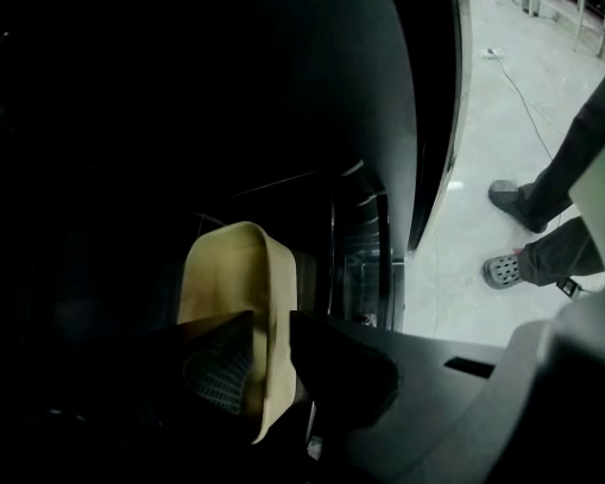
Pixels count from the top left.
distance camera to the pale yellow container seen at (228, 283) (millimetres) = 140
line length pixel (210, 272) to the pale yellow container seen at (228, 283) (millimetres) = 21
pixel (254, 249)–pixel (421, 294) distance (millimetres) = 919
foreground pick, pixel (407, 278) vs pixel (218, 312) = pixel (218, 312)
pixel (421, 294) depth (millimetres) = 786
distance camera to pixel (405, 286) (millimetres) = 821
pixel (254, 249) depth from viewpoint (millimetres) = 136
